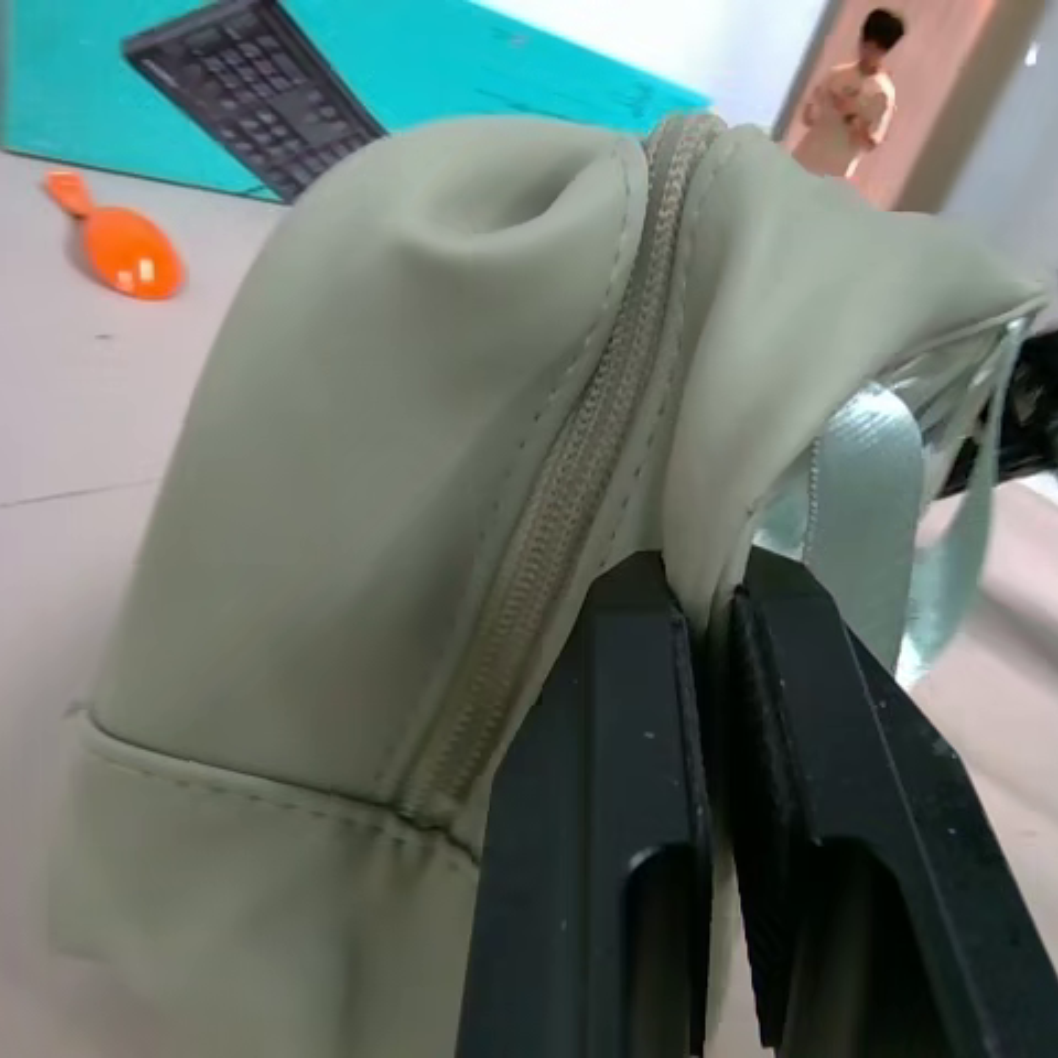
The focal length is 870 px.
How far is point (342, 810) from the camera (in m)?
0.104
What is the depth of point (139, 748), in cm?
10.3
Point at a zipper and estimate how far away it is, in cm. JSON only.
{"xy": [571, 486], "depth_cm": 10.2}
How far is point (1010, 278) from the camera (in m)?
0.115
